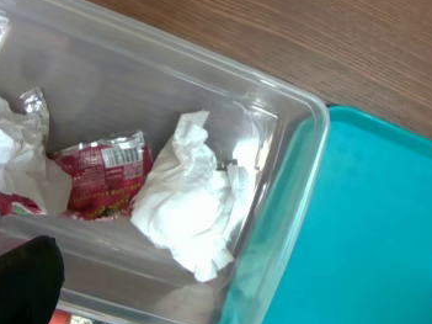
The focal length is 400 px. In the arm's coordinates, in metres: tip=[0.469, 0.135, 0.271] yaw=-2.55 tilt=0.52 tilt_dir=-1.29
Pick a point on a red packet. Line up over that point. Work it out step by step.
Red packet: at (99, 176)
Spot straight below the gripper: (202, 167)
Offset right in the image ≈ -0.086 m
Offset up in the image ≈ -0.010 m
Image right, in the arm's axes = (cos(yaw), sin(yaw)) = (cos(-2.55), sin(-2.55)) = (-0.830, -0.558)
Image up, in the arm's axes = (-sin(yaw), cos(yaw)) = (0.558, -0.830)
Move = offset right × image right + offset up × image up = -0.086 × (-0.830, -0.558) + (-0.010) × (0.558, -0.830) = (0.066, 0.056) m
New position = tip + move = (0.469, 0.135) + (0.066, 0.056) = (0.535, 0.191) m
Length of the move = √(0.066² + 0.056²) = 0.087 m
Lined up already (within 0.02 m)? 0.087 ≥ 0.02, so no
